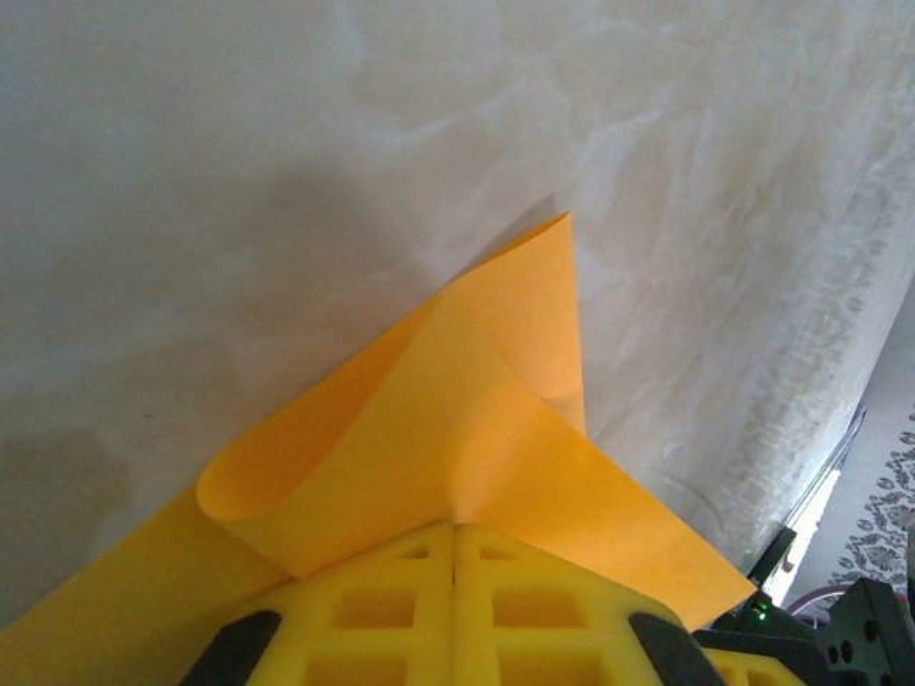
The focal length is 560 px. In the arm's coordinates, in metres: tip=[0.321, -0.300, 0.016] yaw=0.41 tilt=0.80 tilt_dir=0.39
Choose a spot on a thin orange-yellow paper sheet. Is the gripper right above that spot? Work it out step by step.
Thin orange-yellow paper sheet: pixel (452, 420)
Going straight down, the gripper lands at: (445, 547)
Error right in the picture ≈ -0.002 m
Error up in the picture ≈ 0.028 m
Picture right, in the arm's axes = (cos(yaw), sin(yaw)) = (cos(0.41), sin(0.41)) = (0.917, 0.399)
Picture up, in the arm's axes = (-sin(yaw), cos(yaw)) = (-0.399, 0.917)
Move = error right * picture right + error up * picture up = -0.002 * (0.917, 0.399) + 0.028 * (-0.399, 0.917) = (-0.013, 0.025) m
Goal = tip + move = (0.321, -0.300) + (-0.013, 0.025) = (0.308, -0.275) m
Distance to move = sqrt((-0.013)^2 + 0.025^2) = 0.028 m
Lined up (within 0.02 m)? 0.028 >= 0.02, so no
